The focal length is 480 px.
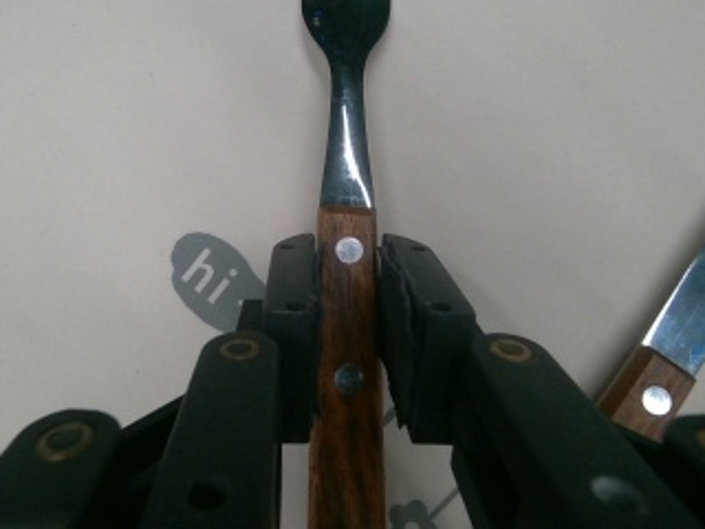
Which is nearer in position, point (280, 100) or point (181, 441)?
point (181, 441)

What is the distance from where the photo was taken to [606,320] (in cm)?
11.9

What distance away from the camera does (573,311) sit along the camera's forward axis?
0.119 meters

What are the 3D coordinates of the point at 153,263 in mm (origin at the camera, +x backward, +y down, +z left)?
(-119, 0, 51)

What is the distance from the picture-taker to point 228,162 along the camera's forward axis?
12.3 centimetres

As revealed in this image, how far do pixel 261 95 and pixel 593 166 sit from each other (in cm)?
8.7

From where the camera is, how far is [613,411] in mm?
106

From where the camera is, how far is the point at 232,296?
0.387 feet

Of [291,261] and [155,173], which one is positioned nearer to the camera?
[291,261]

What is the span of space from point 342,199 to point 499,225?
4.5 centimetres

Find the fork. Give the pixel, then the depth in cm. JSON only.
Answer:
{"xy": [346, 155], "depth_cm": 10.4}

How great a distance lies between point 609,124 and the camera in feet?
0.414

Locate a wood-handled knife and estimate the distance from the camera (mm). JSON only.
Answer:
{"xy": [699, 307], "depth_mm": 115}

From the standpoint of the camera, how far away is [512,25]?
130mm

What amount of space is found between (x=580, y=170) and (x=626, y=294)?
3.2 cm

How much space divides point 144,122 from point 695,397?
5.95 inches

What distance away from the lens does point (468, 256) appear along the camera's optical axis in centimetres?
12.1

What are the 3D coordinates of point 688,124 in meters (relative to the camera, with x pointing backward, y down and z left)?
(-0.126, -0.035, -0.083)
